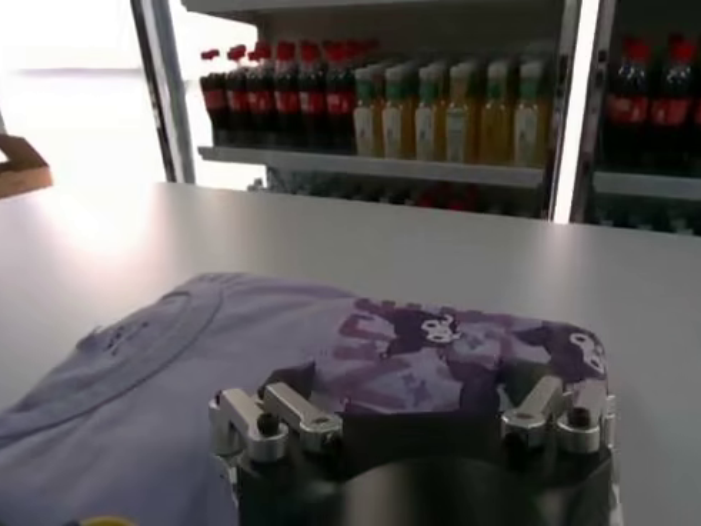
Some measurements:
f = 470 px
Between the point at <47, 325> and the point at <641, 69>, what's the distance in centimeters? Number only.
96.9
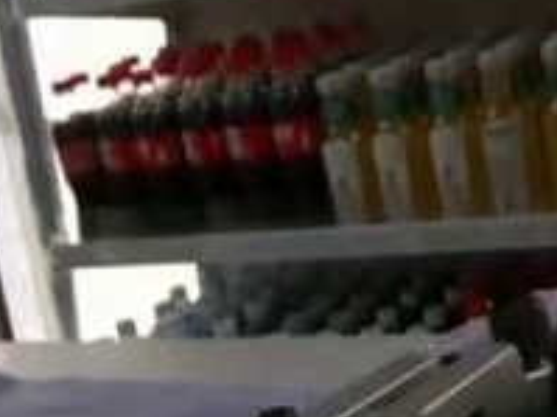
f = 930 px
Between the point at <90, 410> and the point at <23, 79>, what's the distance in centimeters? Number only.
181.2
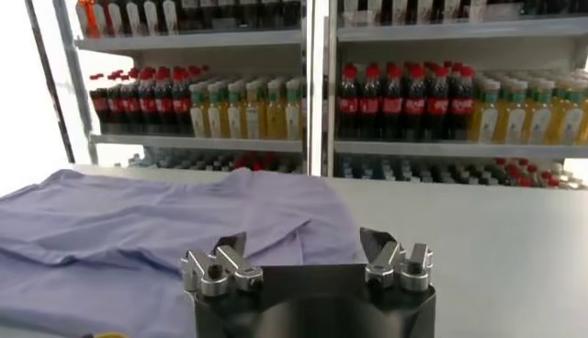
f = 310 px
Between the point at <178, 21> and the point at <28, 208>, what's the distance in centimeters? Number only.
86.4
